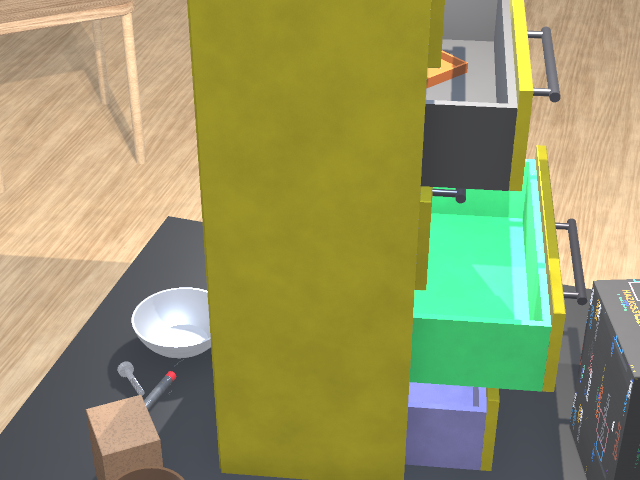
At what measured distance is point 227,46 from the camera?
986mm

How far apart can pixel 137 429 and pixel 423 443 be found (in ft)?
1.02

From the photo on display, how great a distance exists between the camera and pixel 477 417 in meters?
1.22

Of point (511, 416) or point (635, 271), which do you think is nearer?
point (511, 416)

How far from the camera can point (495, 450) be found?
1310 millimetres

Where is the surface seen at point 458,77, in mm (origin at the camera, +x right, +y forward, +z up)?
(152, 1253, 179)

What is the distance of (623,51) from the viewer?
368.6cm

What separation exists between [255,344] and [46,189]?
1941 mm

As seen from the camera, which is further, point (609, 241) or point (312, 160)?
point (609, 241)

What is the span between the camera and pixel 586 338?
1256 millimetres

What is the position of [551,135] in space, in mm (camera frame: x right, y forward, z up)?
(655, 3223, 296)

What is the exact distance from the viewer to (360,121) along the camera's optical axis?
101.3 cm

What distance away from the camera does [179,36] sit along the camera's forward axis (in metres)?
3.79

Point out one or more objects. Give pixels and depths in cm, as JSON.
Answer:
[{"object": "marker", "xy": [159, 389], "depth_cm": 138.0}, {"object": "bowl", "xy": [174, 322], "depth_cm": 149.4}]

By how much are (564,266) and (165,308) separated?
4.700ft

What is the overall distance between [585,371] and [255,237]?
421 millimetres

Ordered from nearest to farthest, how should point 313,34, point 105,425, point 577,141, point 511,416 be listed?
point 313,34 → point 105,425 → point 511,416 → point 577,141

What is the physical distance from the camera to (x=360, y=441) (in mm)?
1231
